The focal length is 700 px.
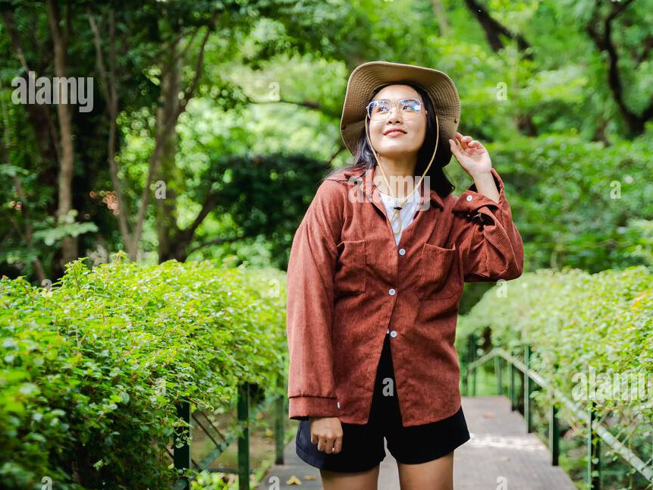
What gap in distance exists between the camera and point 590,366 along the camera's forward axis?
3663 millimetres

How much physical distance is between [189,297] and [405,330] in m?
1.50

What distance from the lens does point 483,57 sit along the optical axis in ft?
36.3

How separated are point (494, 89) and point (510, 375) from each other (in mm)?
4604

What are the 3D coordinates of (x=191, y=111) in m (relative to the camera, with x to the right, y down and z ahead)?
(-2.63, -2.62, 14.02)

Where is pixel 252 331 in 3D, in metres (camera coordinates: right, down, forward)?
(-0.42, 0.50, 4.12)

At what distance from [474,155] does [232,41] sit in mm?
8732

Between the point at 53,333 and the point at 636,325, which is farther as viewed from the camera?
the point at 636,325

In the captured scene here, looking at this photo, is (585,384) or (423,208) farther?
(585,384)

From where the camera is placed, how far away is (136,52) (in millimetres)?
7978

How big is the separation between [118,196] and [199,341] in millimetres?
5122

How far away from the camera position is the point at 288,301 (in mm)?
2351

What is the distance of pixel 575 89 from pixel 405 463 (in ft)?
37.0

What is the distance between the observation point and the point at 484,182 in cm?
249

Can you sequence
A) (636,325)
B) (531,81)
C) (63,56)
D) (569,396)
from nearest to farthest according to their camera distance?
(636,325), (569,396), (63,56), (531,81)

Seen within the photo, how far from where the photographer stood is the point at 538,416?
7.23 m

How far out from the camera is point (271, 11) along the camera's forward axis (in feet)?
24.2

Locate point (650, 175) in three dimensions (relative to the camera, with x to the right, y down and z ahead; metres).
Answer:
(4.42, -0.94, 9.23)

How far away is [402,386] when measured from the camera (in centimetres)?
230

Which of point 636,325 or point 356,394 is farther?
point 636,325

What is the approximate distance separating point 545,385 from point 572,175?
5933 mm

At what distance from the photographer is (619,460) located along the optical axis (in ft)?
16.0

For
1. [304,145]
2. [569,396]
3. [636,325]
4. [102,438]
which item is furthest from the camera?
[304,145]
